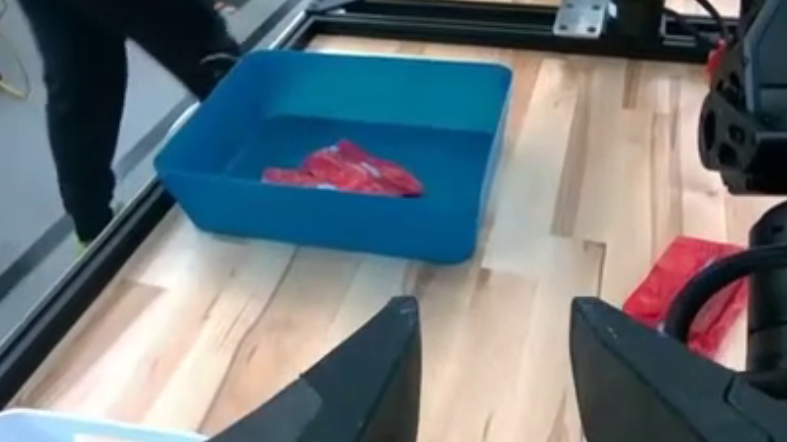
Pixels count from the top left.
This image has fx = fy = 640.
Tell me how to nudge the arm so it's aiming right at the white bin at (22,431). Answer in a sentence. The horizontal and vertical correction to target the white bin at (22,431) is 21.7 cm left and 15.2 cm down.
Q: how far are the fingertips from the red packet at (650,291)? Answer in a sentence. The gap from the gripper tips to the red packet at (650,291) is around 35.7 cm.
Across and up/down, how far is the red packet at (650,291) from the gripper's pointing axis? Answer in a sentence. Aligning the claw with the red packet at (650,291) in the gripper frame takes 13.4 cm right and 14.6 cm down.
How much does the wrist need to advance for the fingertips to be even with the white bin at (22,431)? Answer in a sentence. Along the tool axis, the white bin at (22,431) sits beyond the tool tip by 15.8 cm.
